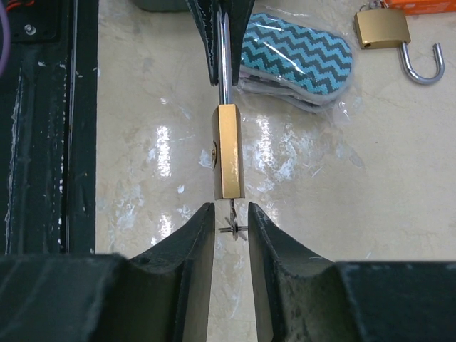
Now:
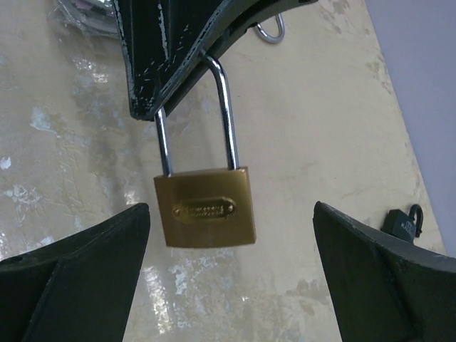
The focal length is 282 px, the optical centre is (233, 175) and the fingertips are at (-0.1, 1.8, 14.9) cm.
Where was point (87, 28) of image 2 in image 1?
[244, 92]
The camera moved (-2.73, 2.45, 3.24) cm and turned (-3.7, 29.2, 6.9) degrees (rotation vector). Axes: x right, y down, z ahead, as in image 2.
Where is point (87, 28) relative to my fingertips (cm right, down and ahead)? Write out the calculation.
Match in image 1: (244, 92)
Lens distortion: small
Corrected for the turn = (244, 92) rotated by (3.7, -29.2, -6.9) degrees = (74, 68)
Parallax in y = 68 - 28 = 40 px
Pixels from centre = 68 - 175 = -107 px
Depth = (focal length · move down - pixels from centre · move ahead) / parallax = (282 · 2.45 - (-107) · 3.24) / 40 = (690.9 - (-346.68)) / 40 = 1037.58 / 40 = 25.9 cm
Right of the camera ≈ -13.6 cm
Down from the camera ≈ -13.7 cm
Offset = (right, down, depth) - fingertips = (-13.6, -13.7, 25.9) - (-0.1, 1.8, 14.9) = (-13.5, -15.5, 11.0) cm
If I closed now, would that point be between the fingertips? no
